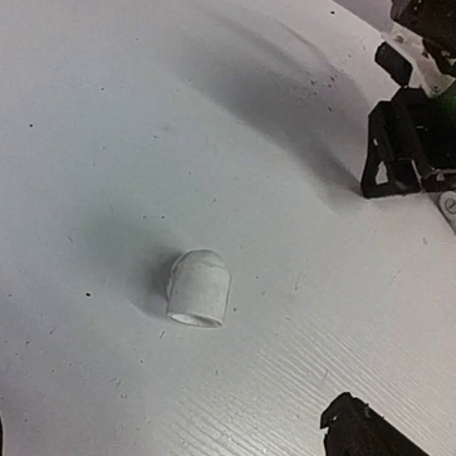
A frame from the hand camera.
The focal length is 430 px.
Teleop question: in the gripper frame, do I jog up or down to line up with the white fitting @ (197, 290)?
Down

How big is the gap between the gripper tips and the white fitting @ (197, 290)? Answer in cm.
Roughly 14.0 centimetres

